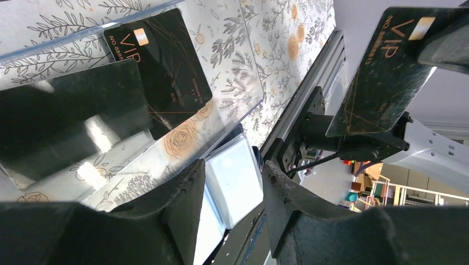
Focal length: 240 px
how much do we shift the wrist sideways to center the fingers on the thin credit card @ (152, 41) Left: 2.5 in
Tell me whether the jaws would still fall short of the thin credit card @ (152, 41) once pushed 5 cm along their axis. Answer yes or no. Yes
